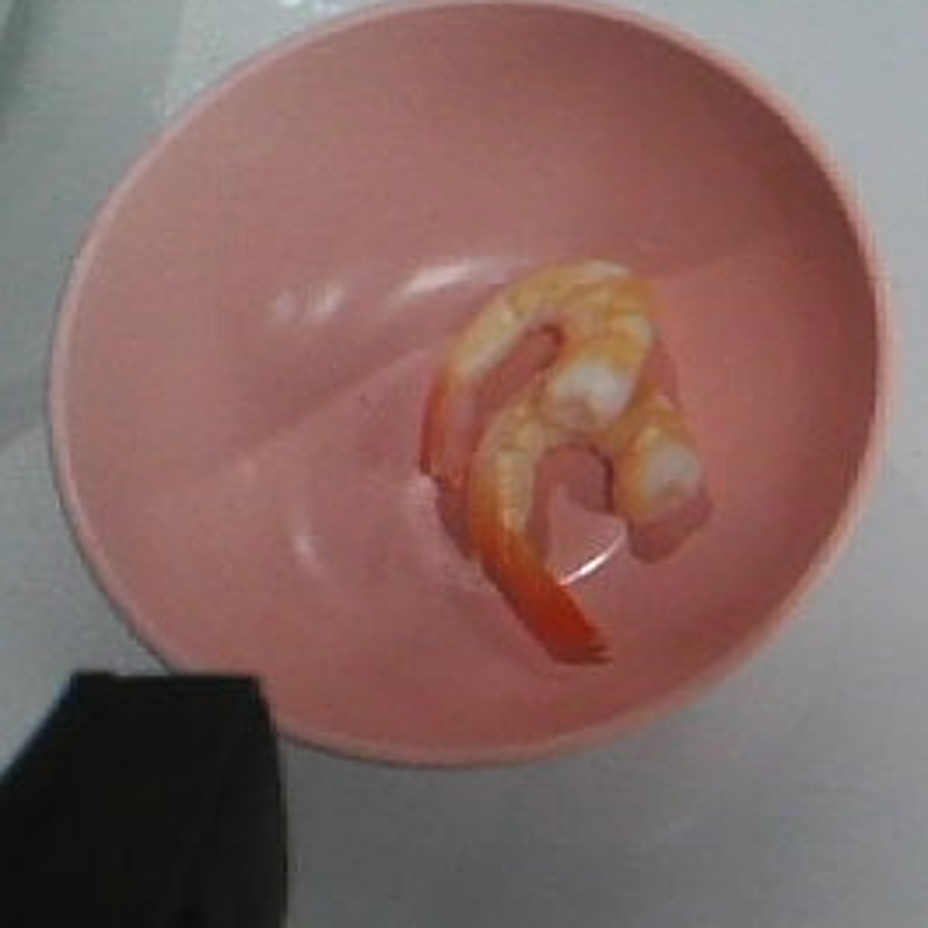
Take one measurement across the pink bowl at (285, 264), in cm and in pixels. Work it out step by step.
Physical span ≈ 13.4 cm
Opposite edges: (50, 378), (884, 378)
Span in pixels = 884 − 50 = 834 px
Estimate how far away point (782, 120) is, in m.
0.298
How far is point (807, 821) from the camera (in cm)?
30.5
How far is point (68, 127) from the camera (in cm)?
36.8
